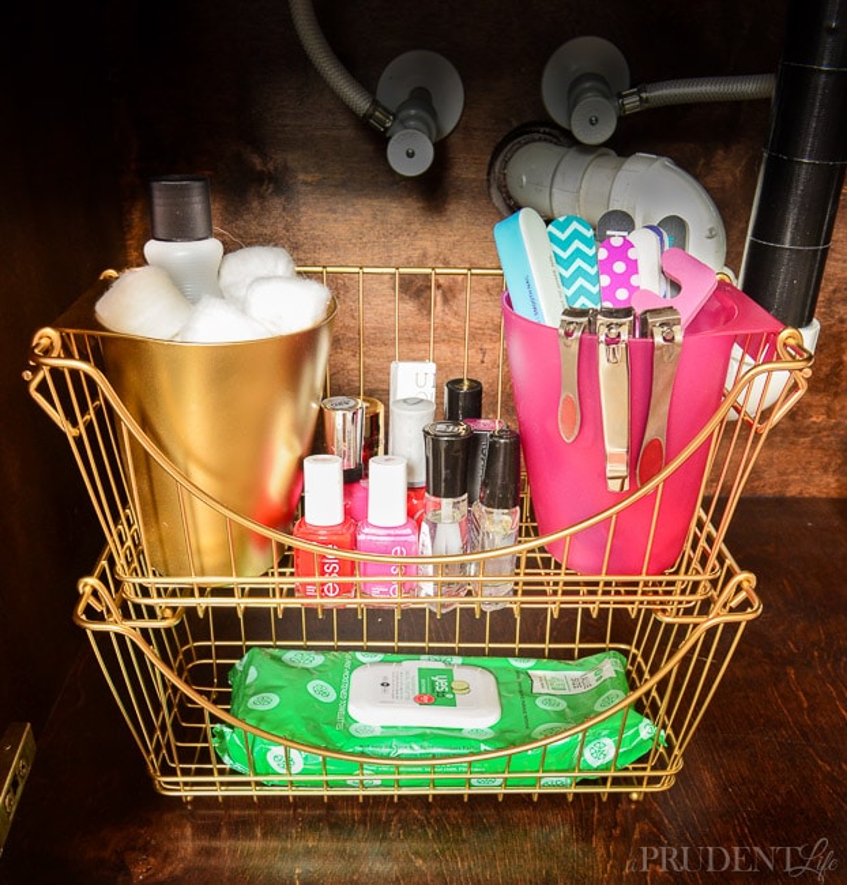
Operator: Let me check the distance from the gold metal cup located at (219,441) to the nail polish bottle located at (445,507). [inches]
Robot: About 4.4 in.
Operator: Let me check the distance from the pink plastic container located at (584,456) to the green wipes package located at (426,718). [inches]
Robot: About 6.4 in.
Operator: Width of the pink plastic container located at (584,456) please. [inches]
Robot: That'd be about 3.9 in.
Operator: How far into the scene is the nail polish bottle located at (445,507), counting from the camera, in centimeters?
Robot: The camera is 64.2 cm from the nail polish bottle located at (445,507).
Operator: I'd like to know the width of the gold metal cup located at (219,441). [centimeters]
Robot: Approximately 10.4 cm.
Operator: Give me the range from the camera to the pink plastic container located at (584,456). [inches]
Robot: 24.3 in, roughly.
